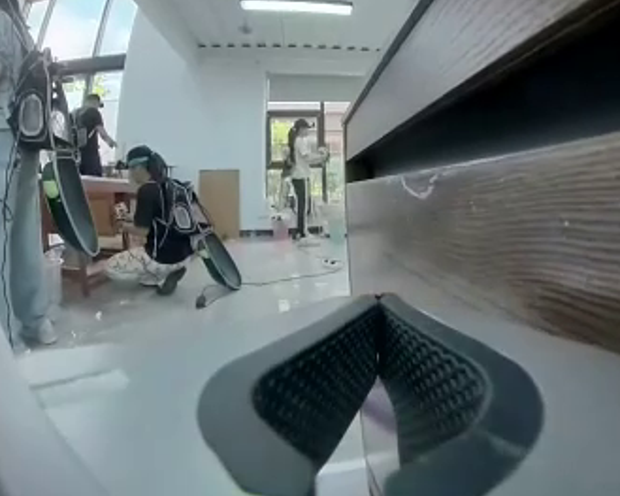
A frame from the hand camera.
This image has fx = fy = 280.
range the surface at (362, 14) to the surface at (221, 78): 240 cm
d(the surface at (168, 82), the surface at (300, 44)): 220 cm
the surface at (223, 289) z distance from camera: 199 cm
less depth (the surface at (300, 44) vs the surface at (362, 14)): The surface at (362, 14)
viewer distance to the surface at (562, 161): 7 cm
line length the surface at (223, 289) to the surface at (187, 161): 300 cm
